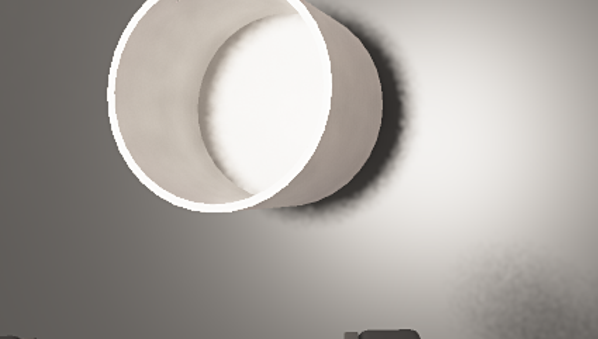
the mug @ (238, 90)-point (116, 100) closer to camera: point (116, 100)
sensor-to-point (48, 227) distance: 42 centimetres
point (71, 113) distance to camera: 42 centimetres
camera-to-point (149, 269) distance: 40 centimetres
